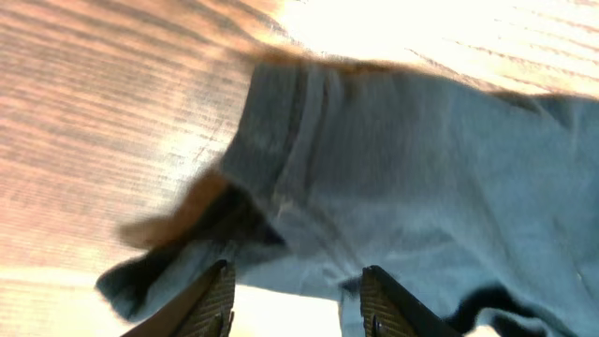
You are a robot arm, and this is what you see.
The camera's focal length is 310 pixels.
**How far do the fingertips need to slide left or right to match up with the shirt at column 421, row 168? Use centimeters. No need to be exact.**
right: 5

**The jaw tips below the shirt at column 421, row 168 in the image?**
yes

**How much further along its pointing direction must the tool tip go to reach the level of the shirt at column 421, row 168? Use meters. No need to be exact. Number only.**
0.05

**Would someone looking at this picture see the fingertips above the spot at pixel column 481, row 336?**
yes

